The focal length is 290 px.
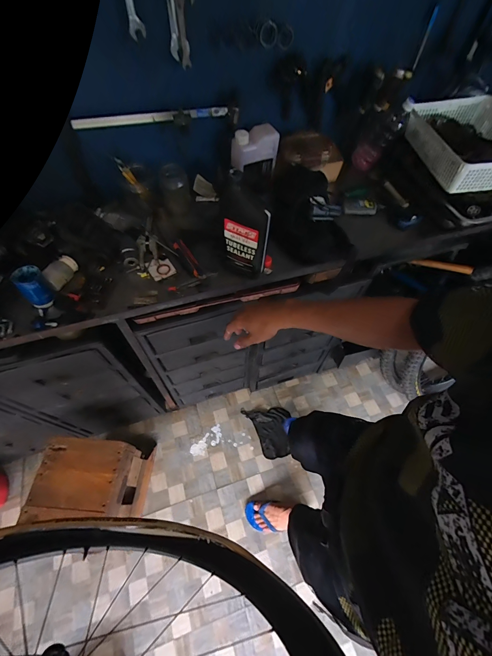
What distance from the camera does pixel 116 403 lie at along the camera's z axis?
115.0cm

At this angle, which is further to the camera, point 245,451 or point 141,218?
point 245,451

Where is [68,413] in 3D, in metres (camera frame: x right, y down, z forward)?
(-0.667, 0.320, 1.077)

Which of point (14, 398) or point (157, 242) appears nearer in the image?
point (157, 242)

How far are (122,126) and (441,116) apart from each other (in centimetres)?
95.4

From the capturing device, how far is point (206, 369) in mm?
1160

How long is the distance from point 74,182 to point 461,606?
40.80 inches

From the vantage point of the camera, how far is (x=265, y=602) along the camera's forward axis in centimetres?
43.4

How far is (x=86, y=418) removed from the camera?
117.7 centimetres

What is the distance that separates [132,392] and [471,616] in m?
1.09

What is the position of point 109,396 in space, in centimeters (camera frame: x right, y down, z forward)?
(-50.6, 25.3, 106.4)

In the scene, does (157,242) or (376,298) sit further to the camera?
(157,242)

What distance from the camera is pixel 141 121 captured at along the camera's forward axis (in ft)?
2.32

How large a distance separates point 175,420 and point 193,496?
34.4 cm

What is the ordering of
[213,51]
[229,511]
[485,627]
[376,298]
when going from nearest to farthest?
[485,627] < [376,298] < [213,51] < [229,511]

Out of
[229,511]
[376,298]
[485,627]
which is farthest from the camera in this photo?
[229,511]

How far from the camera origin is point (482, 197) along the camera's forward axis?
0.80 m

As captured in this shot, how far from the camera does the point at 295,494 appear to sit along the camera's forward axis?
1.23 metres

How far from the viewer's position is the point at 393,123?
0.87 meters

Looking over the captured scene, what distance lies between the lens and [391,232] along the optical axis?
32.37 inches

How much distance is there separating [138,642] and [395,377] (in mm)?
1407

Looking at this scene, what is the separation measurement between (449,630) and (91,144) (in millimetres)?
989

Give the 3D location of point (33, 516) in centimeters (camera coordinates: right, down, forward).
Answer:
(-63.1, 56.0, 85.0)
